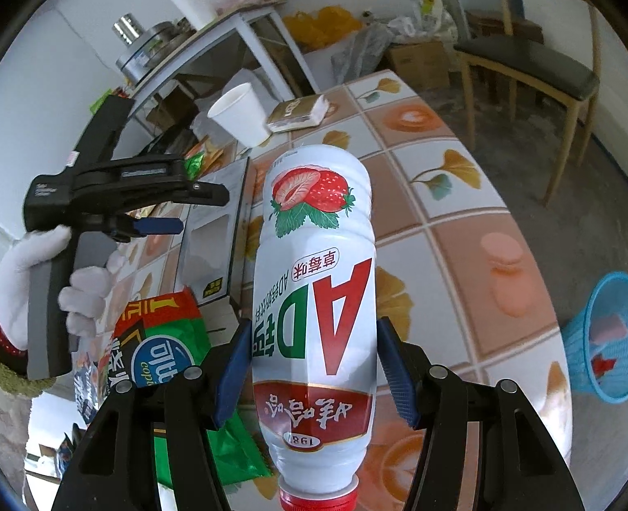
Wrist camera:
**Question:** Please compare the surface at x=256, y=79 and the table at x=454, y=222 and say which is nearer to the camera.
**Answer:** The table at x=454, y=222

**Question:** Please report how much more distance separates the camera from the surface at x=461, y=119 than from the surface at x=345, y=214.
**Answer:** 27.6 inches

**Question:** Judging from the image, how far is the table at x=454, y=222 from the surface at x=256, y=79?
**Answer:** 52.3 inches

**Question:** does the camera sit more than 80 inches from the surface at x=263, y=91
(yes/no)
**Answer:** No

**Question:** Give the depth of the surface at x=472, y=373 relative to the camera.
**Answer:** 4.6 inches

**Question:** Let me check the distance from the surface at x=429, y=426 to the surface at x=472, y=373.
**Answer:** 3.5 inches

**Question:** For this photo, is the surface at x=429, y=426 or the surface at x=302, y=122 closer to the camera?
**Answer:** The surface at x=429, y=426

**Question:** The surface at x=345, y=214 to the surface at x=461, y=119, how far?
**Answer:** 42.9 inches

